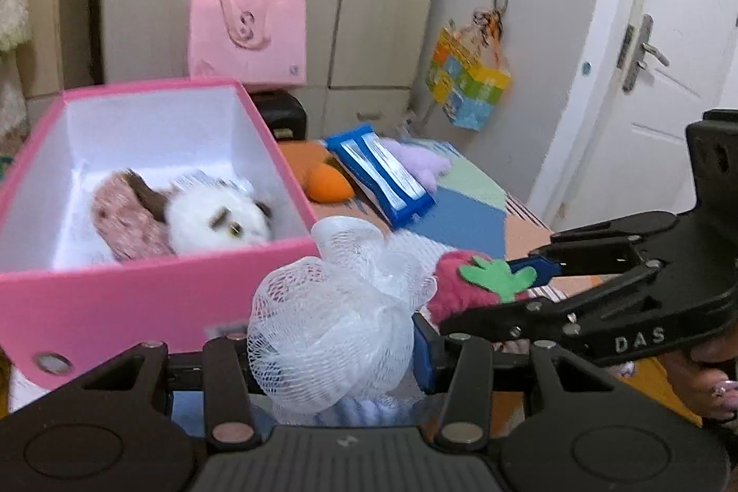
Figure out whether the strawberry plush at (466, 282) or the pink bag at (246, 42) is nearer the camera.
strawberry plush
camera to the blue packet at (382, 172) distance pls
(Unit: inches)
17
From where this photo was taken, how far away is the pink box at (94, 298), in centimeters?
16
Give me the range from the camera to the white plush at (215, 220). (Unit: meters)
0.27
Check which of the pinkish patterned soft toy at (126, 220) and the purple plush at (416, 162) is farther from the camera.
purple plush
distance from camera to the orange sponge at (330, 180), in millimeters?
413
